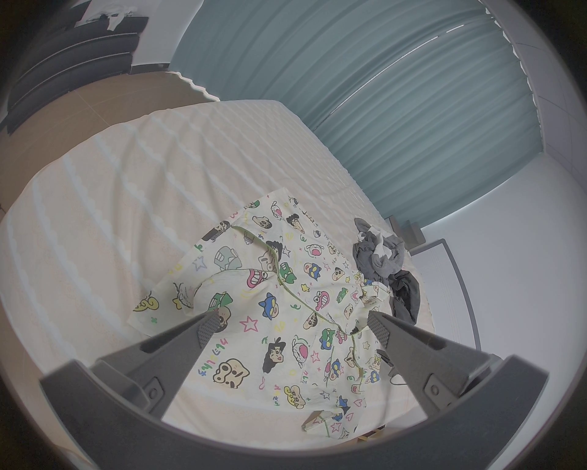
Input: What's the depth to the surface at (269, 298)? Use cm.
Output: around 24.6 centimetres
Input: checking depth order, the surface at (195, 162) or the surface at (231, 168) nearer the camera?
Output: the surface at (195, 162)
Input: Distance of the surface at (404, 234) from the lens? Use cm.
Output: around 168.6 centimetres
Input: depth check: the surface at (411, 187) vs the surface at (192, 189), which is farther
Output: the surface at (411, 187)
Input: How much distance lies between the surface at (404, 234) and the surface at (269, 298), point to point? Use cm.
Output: around 200.6 centimetres
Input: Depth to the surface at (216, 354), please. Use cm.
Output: around 16.8 centimetres
